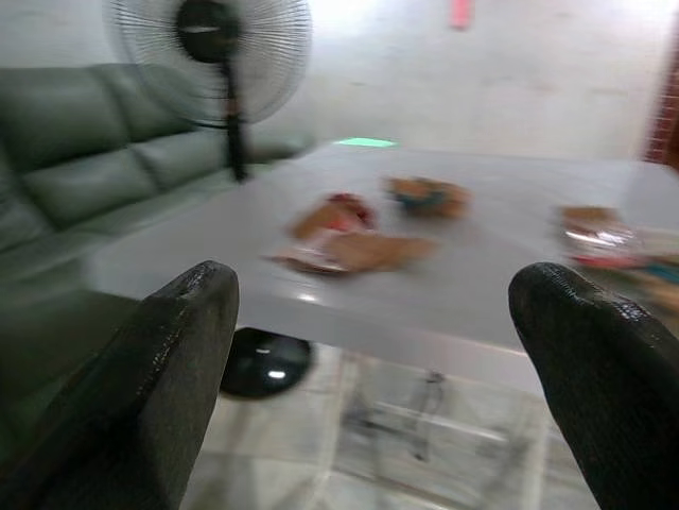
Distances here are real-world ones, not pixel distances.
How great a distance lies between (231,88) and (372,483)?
0.979 metres

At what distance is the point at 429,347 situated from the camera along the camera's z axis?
35.4cm

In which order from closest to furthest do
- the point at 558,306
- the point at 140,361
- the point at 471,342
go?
1. the point at 140,361
2. the point at 558,306
3. the point at 471,342

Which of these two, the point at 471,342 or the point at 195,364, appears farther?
the point at 471,342

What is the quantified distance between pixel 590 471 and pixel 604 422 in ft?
0.036

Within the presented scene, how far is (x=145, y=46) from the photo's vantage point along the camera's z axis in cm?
92.4

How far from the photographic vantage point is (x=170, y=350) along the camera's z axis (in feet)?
0.210

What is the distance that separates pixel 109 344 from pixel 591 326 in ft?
0.256

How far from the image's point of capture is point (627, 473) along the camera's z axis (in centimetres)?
6.4

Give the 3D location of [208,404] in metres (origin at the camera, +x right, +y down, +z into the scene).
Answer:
(-0.024, 0.030, 0.083)

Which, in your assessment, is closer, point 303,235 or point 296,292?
point 296,292

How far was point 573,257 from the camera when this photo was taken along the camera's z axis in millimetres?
455

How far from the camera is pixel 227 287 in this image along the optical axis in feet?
0.311

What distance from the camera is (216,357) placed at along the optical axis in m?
0.088

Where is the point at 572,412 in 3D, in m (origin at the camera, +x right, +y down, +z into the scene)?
(0.044, 0.030, 0.078)

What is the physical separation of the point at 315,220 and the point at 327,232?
0.102 ft

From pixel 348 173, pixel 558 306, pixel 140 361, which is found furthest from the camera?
pixel 348 173

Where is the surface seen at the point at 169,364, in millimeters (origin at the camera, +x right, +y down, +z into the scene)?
(-24, 17, 63)

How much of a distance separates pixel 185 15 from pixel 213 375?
997 millimetres

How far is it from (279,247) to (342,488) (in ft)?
2.340

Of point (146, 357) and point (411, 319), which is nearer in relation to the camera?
point (146, 357)

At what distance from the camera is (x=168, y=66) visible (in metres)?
0.960

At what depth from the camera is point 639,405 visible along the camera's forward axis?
6.1cm
